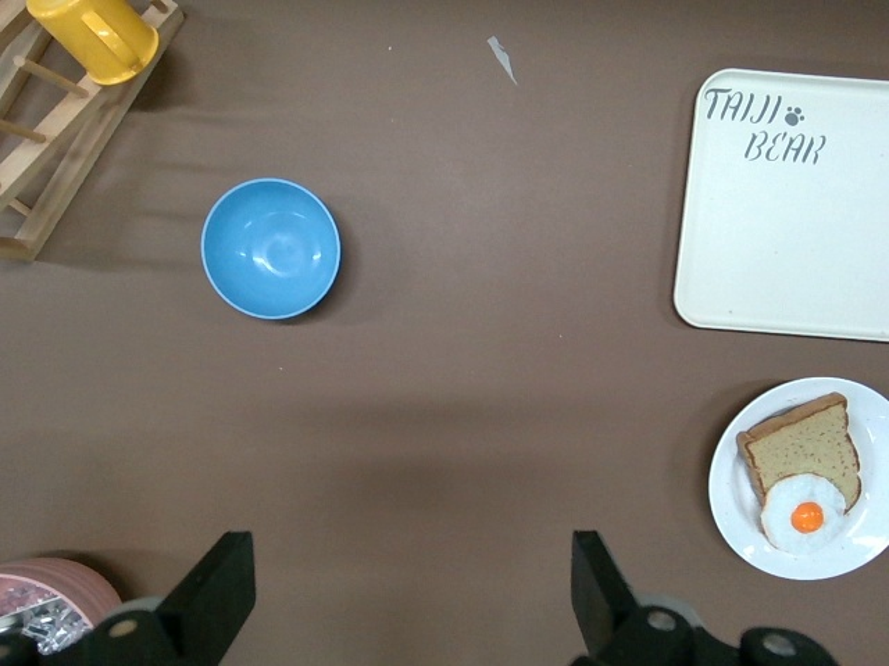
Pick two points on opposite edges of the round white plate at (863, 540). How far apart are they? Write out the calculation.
Physical size: about 21.5 cm
Edges: (798, 380), (798, 579)
Apparent size = 579 - 380 = 199 px
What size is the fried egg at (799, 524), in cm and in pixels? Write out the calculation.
Physical size: about 8.8 cm
Edges: (792, 552), (814, 474)
Apparent size = sqrt((814 - 792)^2 + (552 - 474)^2) = 81 px
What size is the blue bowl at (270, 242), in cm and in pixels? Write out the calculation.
Physical size: about 13.8 cm
Edges: (270, 178), (270, 318)
Apparent size = 318 - 178 = 140 px
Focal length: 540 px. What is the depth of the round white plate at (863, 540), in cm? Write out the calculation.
Depth = focal length * physical size / apparent size = 540 * 21.5 / 199 = 58.3 cm
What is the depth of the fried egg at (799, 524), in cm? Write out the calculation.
Depth = focal length * physical size / apparent size = 540 * 8.8 / 81 = 58.7 cm
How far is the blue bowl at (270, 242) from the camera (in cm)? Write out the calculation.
Depth = focal length * physical size / apparent size = 540 * 13.8 / 140 = 53.2 cm
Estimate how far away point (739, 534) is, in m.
0.569
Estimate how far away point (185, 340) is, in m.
0.583
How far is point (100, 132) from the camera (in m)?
0.551
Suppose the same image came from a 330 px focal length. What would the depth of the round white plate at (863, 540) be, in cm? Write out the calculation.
Depth = focal length * physical size / apparent size = 330 * 21.5 / 199 = 35.7 cm
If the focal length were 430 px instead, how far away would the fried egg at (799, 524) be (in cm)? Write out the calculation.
Depth = focal length * physical size / apparent size = 430 * 8.8 / 81 = 46.7 cm
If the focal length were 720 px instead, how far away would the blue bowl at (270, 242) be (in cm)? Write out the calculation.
Depth = focal length * physical size / apparent size = 720 * 13.8 / 140 = 71.0 cm
